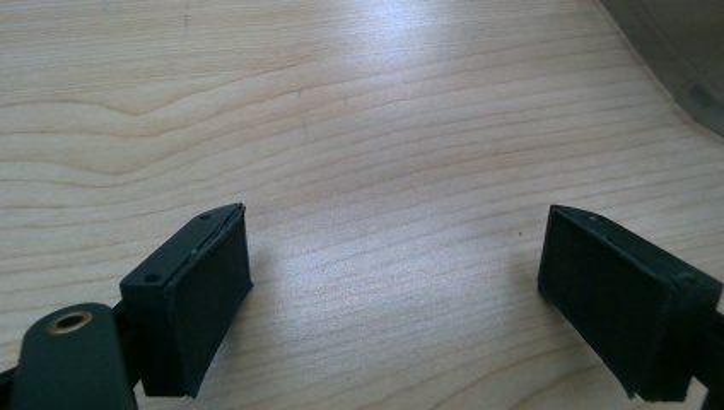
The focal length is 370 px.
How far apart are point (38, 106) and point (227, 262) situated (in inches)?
4.37

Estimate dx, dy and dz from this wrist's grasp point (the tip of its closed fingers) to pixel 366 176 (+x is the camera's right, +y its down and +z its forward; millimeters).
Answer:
(-8, -16, 4)

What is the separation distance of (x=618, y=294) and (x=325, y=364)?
2.56 inches

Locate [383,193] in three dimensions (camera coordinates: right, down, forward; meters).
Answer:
(0.007, -0.004, 0.115)

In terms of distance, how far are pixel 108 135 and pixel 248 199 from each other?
5.7cm

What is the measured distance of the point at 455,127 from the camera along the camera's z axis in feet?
0.417

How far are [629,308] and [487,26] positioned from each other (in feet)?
0.419

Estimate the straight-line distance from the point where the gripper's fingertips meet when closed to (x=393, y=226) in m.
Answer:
0.004

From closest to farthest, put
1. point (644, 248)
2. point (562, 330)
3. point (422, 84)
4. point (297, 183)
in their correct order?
point (644, 248), point (562, 330), point (297, 183), point (422, 84)

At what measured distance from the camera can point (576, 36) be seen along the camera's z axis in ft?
0.490

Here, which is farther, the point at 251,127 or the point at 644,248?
the point at 251,127

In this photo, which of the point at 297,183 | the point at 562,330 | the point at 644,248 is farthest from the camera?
the point at 297,183

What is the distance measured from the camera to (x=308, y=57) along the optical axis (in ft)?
0.469

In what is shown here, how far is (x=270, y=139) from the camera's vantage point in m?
0.124

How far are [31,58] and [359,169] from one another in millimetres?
136

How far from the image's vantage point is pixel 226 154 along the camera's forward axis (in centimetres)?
12.1

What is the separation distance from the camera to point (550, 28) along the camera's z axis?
15.2cm

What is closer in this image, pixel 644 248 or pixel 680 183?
pixel 644 248

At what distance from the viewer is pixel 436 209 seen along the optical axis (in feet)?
0.368

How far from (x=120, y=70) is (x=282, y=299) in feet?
0.364

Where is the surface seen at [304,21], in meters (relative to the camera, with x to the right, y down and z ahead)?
(-0.024, -0.076, 0.153)

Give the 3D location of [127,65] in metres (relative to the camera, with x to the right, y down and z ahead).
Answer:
(-0.090, -0.053, 0.141)

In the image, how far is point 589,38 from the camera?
149 millimetres

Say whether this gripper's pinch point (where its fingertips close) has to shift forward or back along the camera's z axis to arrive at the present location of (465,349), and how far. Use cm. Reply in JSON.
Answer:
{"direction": "back", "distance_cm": 2.0}

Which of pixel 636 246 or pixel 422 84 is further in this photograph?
pixel 422 84

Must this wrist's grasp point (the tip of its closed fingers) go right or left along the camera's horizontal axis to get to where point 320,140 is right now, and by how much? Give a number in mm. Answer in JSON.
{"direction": "left", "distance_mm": 24}

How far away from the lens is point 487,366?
0.091m
